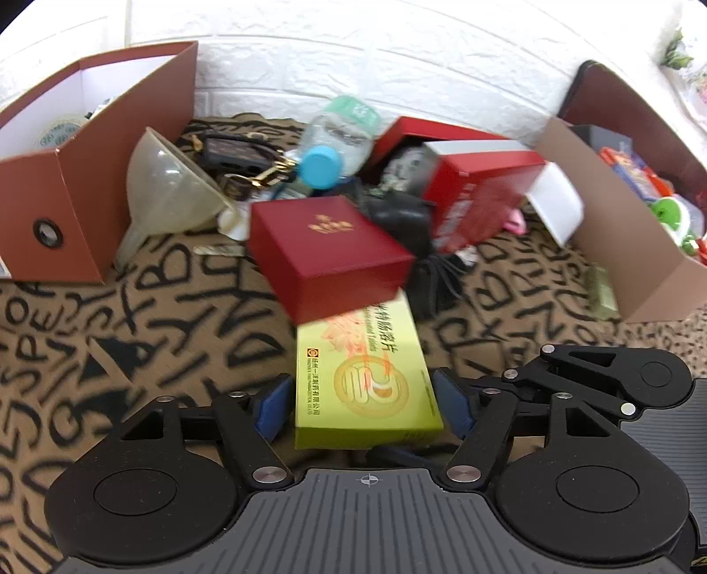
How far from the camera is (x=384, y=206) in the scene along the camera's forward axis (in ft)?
0.628

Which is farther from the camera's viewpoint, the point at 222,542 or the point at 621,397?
the point at 621,397

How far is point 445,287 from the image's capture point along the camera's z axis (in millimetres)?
214

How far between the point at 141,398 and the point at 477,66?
0.508 metres

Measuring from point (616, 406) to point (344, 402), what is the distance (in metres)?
0.117

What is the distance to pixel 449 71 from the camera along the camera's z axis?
1.176 feet

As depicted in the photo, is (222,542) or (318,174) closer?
(222,542)

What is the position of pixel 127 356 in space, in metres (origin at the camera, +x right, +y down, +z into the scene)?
(-0.137, 0.033, 0.150)

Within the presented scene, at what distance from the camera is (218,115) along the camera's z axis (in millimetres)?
362

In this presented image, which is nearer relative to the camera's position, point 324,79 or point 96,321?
point 96,321

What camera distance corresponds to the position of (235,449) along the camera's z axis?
6.8cm

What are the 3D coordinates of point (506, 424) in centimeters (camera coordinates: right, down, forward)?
(3.7, 3.4, 7.8)

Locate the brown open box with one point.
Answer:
(89,176)

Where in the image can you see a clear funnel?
(172, 194)

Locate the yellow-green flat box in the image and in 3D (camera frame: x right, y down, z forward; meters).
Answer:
[367,380], at (0.000, 0.036, 0.141)

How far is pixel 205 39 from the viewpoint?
27.2cm

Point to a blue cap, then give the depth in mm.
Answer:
(320, 168), 217 mm

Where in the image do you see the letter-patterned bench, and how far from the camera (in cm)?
[133, 336], 15.9 cm

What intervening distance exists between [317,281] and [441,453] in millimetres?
116

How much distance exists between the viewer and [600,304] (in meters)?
0.272

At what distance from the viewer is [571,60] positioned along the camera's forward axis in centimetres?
33.1

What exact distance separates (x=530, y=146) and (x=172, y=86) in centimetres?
52.0

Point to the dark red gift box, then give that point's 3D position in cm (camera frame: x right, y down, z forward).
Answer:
(327, 251), at (-1.9, -2.3, 15.8)
